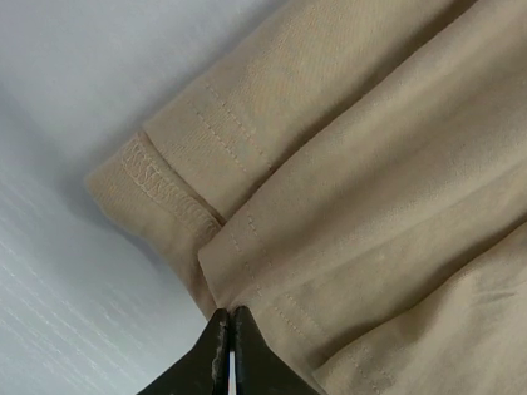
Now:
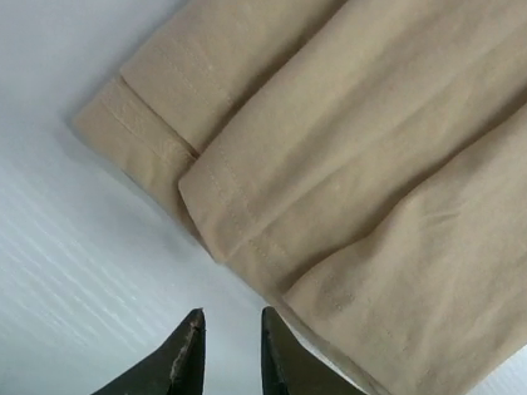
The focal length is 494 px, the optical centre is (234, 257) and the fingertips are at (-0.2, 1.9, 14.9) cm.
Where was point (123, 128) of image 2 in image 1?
[142, 192]
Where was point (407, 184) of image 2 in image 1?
[460, 256]
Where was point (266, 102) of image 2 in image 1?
[306, 164]
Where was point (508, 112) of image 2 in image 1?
out of view
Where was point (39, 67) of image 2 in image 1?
[55, 116]
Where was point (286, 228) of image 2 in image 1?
[322, 300]
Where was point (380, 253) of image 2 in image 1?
[426, 332]
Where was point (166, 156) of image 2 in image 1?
[188, 223]
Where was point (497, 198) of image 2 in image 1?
out of view
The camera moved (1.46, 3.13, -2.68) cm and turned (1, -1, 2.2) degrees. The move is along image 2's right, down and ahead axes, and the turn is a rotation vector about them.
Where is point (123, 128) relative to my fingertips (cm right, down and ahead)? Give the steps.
Match in image 1: (142, 192)
Lens distortion: small
Without the rotation = (142, 192) rotated by (-1, 1, -2.2) degrees = (149, 204)
Shift in y = 204 - 128 = 76 px
Pixels from centre = 204 - 257 = -53 px
Depth = (focal length * move down - pixels from centre * move ahead) / shift = (494 * 3.13 - (-53) * (-2.68)) / 76 = (1546.22 - 142.04) / 76 = 1404.18 / 76 = 18.5 cm
Right of the camera = (x - centre x) * depth / focal length = (123 - 234) * 18.5 / 494 = -4.2 cm
Down from the camera = (y - centre y) * depth / focal length = (128 - 257) * 18.5 / 494 = -4.8 cm
From the fingertips = (right, down, depth) - fingertips = (-4.2, -4.8, 18.5) - (-0.2, 1.9, 14.9) = (-4.0, -6.7, 3.6) cm
If I closed now, would that point be between the fingertips? no
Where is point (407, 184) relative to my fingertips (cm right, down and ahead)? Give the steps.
Match in image 1: (460, 256)
Lens distortion: small
Without the rotation = (460, 256) rotated by (-1, 1, -2.2) degrees = (470, 256)
Shift in y = 256 - 184 = 72 px
Pixels from centre = 256 - 257 = -1 px
Depth = (focal length * move down - pixels from centre * move ahead) / shift = (494 * 3.13 - (-1) * (-2.68)) / 72 = (1546.22 - 2.68) / 72 = 1543.54 / 72 = 21.4 cm
Right of the camera = (x - centre x) * depth / focal length = (407 - 234) * 21.4 / 494 = 7.5 cm
Down from the camera = (y - centre y) * depth / focal length = (184 - 257) * 21.4 / 494 = -3.2 cm
From the fingertips = (right, down, depth) - fingertips = (7.5, -3.2, 21.4) - (-0.2, 1.9, 14.9) = (7.7, -5.1, 6.5) cm
If I closed now, would that point be between the fingertips? no
